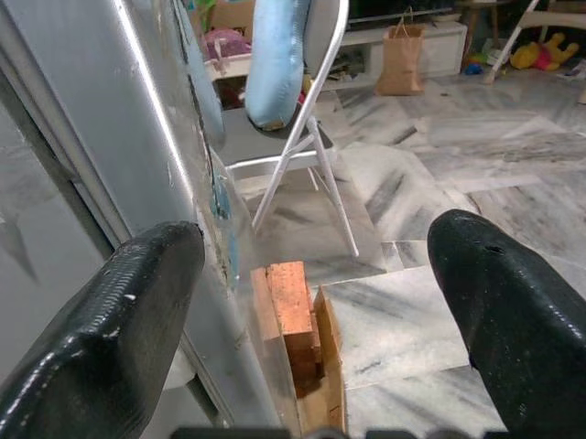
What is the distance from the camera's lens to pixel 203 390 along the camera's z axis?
196 millimetres

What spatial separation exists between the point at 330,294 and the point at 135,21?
3.372 ft

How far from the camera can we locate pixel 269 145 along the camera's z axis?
955 millimetres

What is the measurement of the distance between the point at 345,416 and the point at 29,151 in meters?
0.844

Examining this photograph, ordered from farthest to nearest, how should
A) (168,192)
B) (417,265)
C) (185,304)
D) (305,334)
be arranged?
(417,265) → (305,334) → (168,192) → (185,304)

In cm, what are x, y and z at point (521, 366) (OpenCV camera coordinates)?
(3.9, 2.6, 6.5)

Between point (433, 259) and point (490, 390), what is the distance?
0.116 feet

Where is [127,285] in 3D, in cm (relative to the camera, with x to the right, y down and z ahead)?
(-3.0, 1.2, 6.6)

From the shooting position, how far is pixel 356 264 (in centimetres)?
116.6

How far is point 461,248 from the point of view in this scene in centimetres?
8.5

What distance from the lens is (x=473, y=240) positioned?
0.267 ft

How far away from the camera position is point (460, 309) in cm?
8.5

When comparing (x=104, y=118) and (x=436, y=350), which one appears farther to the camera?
(x=436, y=350)

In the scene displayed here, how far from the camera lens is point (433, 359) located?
0.906 meters

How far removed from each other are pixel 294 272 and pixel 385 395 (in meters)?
0.352

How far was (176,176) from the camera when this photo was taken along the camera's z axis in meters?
0.120

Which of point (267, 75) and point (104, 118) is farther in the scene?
point (267, 75)

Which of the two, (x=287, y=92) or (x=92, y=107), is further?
(x=287, y=92)

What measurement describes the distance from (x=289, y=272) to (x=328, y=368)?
0.788ft

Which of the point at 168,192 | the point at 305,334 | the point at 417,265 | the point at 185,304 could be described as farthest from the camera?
the point at 417,265

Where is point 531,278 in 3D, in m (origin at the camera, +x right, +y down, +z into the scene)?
(0.041, 0.011, 0.065)

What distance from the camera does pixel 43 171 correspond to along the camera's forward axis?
0.111m
